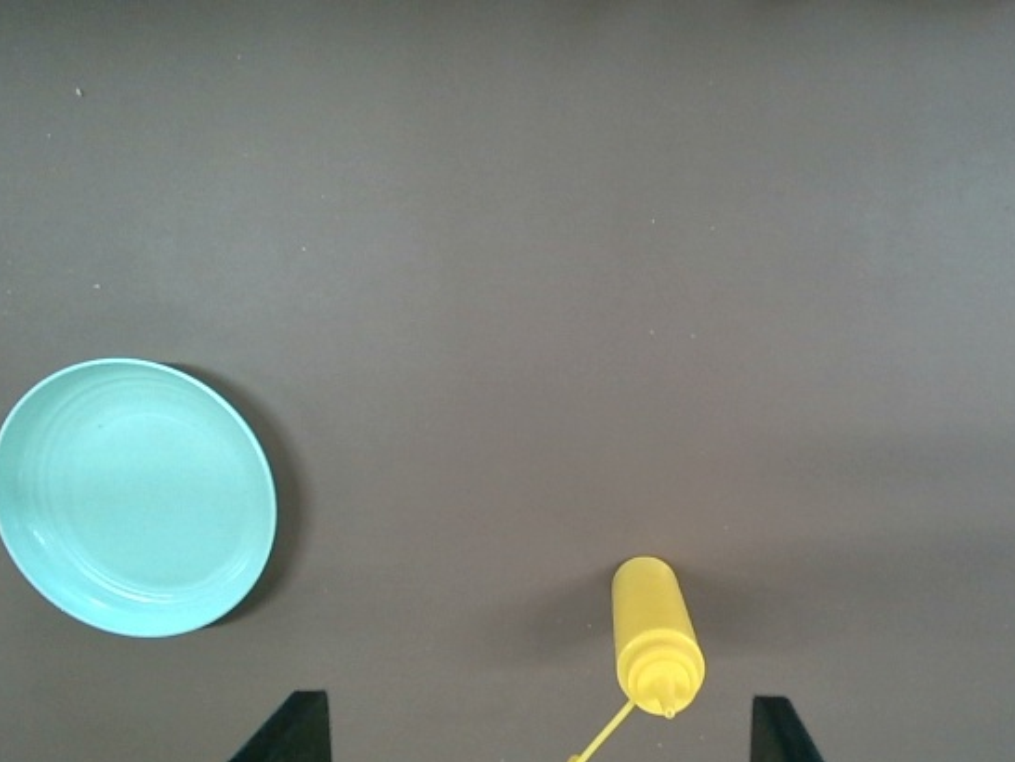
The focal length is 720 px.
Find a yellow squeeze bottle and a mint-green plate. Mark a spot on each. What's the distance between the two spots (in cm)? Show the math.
Yellow squeeze bottle: at (657, 651), depth: about 38.5 cm
Mint-green plate: at (132, 478), depth: about 51.0 cm
Gap across the image: about 37.4 cm
Depth gap = 51.0 - 38.5 = 12.5 cm
Distance = sqrt(gap across the image^2 + depth gap^2) = sqrt(37.4^2 + 12.5^2) = 39.4 cm
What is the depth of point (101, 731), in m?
0.552
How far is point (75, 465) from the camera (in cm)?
50.7
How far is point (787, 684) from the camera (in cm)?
53.7
